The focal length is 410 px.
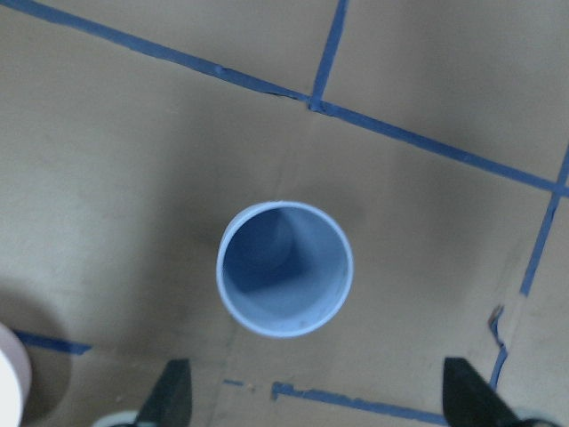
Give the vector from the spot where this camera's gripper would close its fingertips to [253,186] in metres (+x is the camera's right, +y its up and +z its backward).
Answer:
(-0.040, 0.080, -0.169)

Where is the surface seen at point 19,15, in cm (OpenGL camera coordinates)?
(-19.1, 14.0, -28.9)

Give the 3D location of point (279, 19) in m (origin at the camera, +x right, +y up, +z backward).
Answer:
(-0.007, 0.150, -0.319)

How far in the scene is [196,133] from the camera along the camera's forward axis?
0.318 metres

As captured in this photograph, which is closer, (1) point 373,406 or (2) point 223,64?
(2) point 223,64

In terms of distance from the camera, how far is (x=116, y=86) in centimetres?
30.4

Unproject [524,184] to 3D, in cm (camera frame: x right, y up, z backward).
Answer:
(21.2, 2.5, -36.9)

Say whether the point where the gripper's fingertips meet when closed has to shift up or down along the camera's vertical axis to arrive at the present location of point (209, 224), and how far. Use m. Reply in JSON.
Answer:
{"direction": "up", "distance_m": 0.049}

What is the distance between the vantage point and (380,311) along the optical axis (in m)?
0.358

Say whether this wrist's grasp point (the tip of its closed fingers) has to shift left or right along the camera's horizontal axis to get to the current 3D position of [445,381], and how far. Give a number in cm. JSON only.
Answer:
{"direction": "right", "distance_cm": 4.3}

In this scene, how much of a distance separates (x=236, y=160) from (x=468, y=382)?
240 millimetres

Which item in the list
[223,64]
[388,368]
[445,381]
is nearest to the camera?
[445,381]

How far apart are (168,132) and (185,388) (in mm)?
221

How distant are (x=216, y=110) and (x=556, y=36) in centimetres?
30.4

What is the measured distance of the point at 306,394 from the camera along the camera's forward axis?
0.355 m

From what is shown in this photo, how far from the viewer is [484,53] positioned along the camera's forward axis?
35.0cm

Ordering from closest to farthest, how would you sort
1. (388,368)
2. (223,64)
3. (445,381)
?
(445,381)
(223,64)
(388,368)

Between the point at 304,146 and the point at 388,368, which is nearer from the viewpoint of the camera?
the point at 304,146

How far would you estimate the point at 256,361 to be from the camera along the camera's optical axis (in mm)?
345

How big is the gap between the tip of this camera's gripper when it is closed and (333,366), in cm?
21.2

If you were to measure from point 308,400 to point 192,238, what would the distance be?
0.567 ft

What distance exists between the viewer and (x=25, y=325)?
1.016 ft

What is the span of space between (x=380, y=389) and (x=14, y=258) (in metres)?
0.317

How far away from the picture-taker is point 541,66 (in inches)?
14.17

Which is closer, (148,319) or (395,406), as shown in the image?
(148,319)

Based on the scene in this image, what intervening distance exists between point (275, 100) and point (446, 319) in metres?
0.245

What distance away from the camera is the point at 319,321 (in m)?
0.243
